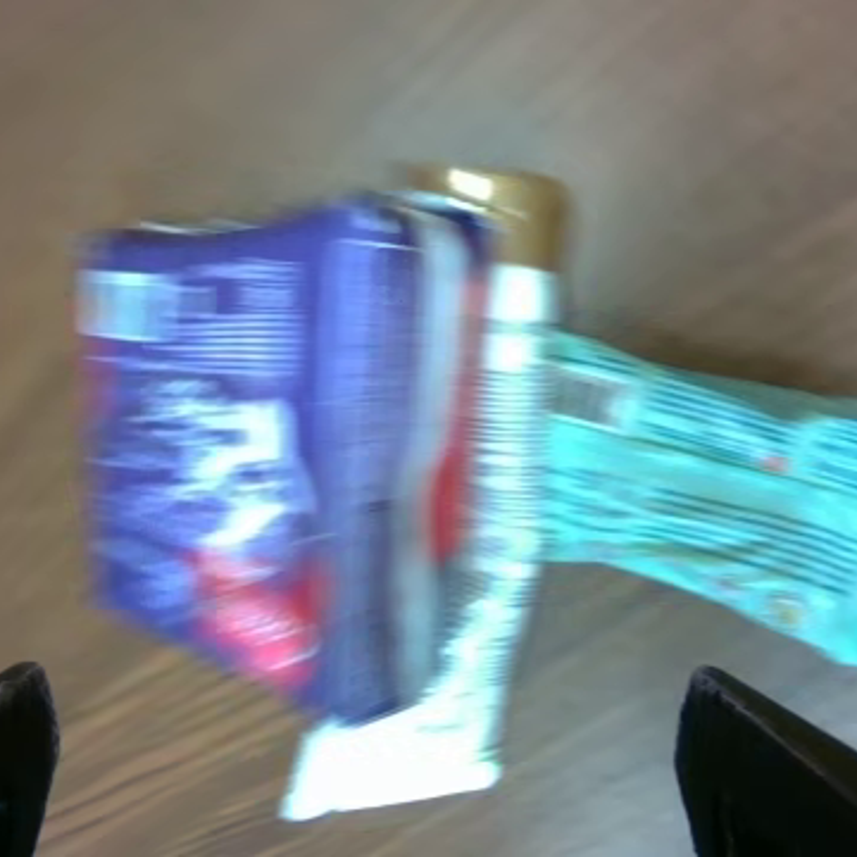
> If you use the green snack packet seen at [741, 489] as a reference, is the barcode seen at [127, 298] on the left or the right in the photo?
Left.
> Vertical direction only, in the image: which way is the green snack packet seen at [741, 489] from the barcode seen at [127, 298], up or down?
Down.
